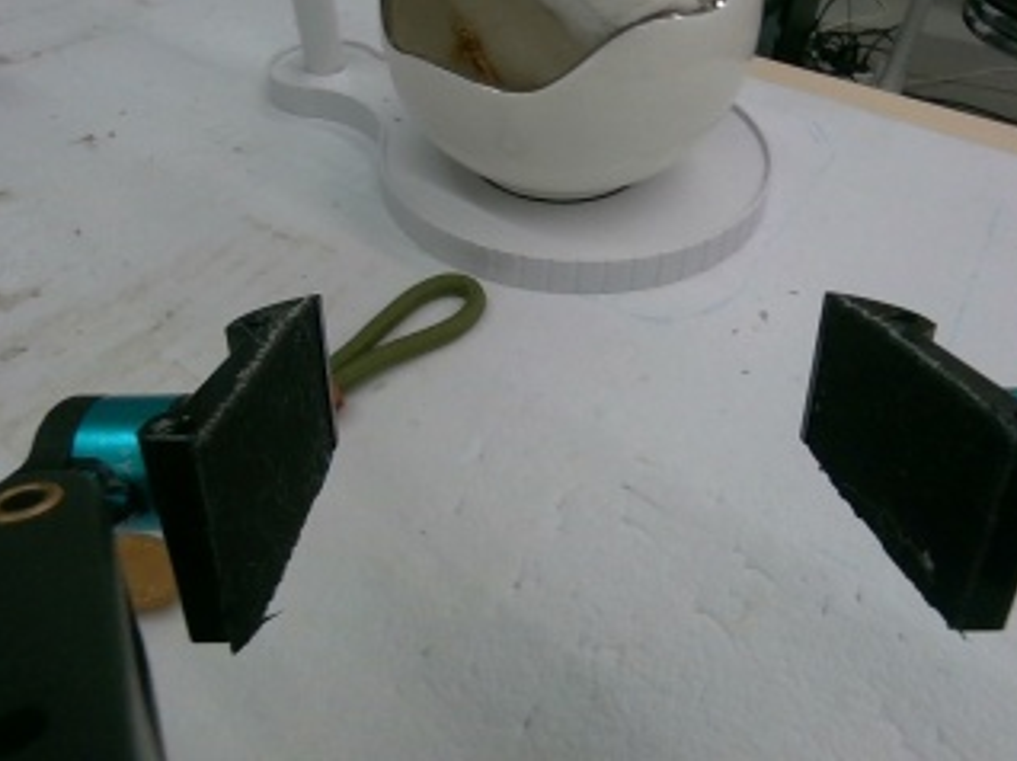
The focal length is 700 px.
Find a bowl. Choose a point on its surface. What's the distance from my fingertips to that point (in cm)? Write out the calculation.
Where the fingertips would meet: at (568, 417), depth: about 11.2 cm
Bowl: at (567, 135), depth: about 22.4 cm
Ahead = object depth - fingertip depth = 22.4 - 11.2 = 11.2 cm
Right of the fingertips: about 0.9 cm
Down from the fingertips: about -8.4 cm
Straight-line distance = sqrt(ahead^2 + right^2 + down^2) = sqrt(11.2^2 + 0.9^2 + (-8.4)^2) = 14.0 cm
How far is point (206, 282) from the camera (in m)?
0.256
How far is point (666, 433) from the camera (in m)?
0.210
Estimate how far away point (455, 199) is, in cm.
27.0
